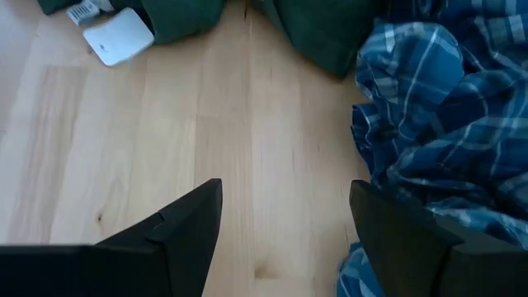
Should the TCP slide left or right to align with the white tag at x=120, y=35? left
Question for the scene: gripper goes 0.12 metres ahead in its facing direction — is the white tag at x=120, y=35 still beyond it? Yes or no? yes
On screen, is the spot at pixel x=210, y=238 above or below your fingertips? below
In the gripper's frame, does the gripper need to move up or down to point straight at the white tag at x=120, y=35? up
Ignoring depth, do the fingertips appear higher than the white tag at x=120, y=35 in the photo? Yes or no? no
